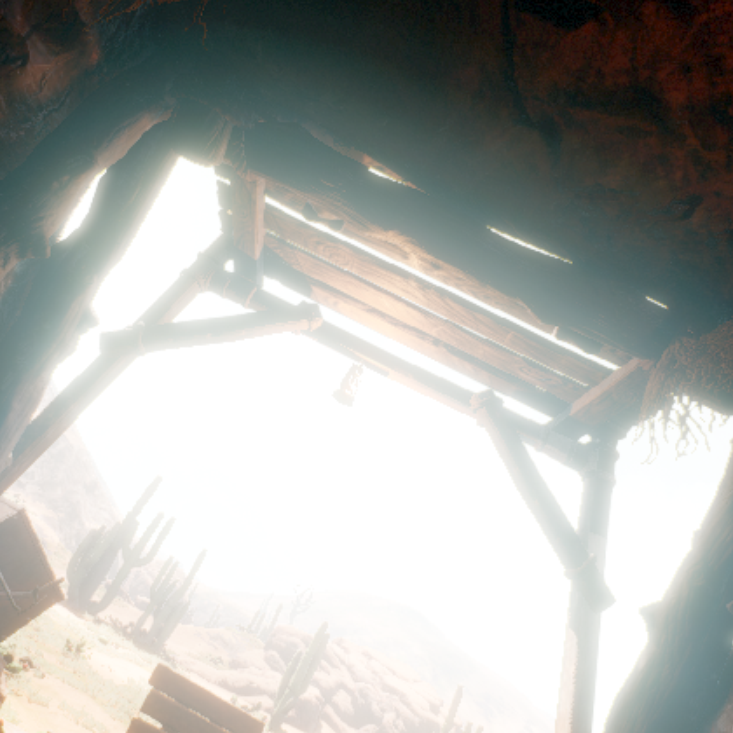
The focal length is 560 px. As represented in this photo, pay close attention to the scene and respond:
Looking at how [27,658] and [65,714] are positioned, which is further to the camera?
[27,658]

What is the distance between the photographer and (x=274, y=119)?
153 inches

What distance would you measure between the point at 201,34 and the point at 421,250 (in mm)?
1979

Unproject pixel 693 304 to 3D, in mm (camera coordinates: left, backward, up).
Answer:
(-2103, -3603, 420)

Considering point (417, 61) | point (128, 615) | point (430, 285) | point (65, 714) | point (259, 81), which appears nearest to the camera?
point (417, 61)

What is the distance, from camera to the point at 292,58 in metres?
3.25

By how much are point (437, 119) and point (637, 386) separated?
293 cm

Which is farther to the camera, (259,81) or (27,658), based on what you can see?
(27,658)

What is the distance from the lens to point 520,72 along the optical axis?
2837 millimetres

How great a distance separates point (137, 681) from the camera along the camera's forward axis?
1411 centimetres

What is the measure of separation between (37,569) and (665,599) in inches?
207

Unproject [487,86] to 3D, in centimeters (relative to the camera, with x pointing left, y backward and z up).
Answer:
(-67, -297, 156)

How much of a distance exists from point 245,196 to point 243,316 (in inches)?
51.0

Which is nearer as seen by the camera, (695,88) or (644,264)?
(695,88)

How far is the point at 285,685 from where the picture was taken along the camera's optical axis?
19854 mm

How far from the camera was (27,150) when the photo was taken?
10.0 feet

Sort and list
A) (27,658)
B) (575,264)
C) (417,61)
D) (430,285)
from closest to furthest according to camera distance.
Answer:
(417,61) → (575,264) → (430,285) → (27,658)

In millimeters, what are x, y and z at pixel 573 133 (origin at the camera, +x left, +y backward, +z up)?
(-1148, -3017, 1309)

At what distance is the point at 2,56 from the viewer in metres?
2.56

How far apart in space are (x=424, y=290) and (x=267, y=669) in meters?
30.4

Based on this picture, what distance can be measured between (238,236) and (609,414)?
3.96 metres

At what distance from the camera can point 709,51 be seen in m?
2.48

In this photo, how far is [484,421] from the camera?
5.80 metres
